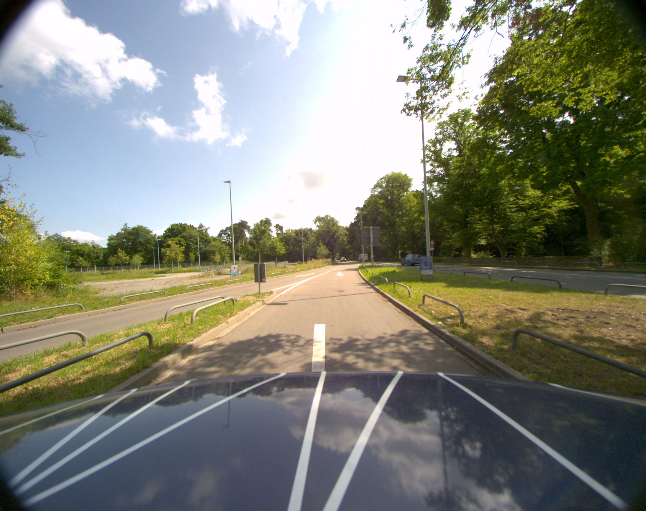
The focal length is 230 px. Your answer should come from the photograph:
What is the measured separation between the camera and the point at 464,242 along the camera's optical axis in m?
32.5

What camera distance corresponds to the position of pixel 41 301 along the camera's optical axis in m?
10.6

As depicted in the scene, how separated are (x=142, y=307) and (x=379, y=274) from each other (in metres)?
13.9

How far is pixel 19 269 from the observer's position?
10.8 metres

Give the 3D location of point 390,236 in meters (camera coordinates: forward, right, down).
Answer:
(54.34, 15.90, -5.20)

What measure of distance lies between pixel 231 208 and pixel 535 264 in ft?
89.0

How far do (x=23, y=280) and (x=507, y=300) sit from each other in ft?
65.4

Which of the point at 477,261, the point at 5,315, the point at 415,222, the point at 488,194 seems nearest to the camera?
the point at 5,315

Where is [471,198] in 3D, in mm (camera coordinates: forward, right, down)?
(25767, 16700, -6742)

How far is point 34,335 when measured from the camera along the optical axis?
615 centimetres

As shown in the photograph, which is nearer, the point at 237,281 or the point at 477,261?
the point at 237,281

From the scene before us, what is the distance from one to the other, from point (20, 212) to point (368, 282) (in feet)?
56.8

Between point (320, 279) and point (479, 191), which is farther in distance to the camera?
point (479, 191)

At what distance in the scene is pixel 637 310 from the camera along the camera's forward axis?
17.0 feet

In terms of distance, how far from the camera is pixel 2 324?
6805 millimetres

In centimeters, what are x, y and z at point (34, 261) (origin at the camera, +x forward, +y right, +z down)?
(1003, -1280, 16)

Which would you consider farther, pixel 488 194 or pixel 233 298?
pixel 488 194

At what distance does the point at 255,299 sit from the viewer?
8460mm

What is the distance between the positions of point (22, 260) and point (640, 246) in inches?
1402

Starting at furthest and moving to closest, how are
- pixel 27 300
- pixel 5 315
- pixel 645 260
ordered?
pixel 645 260, pixel 27 300, pixel 5 315

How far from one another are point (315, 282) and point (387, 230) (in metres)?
42.9

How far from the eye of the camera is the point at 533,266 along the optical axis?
18.8m

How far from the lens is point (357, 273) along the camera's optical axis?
21.6m
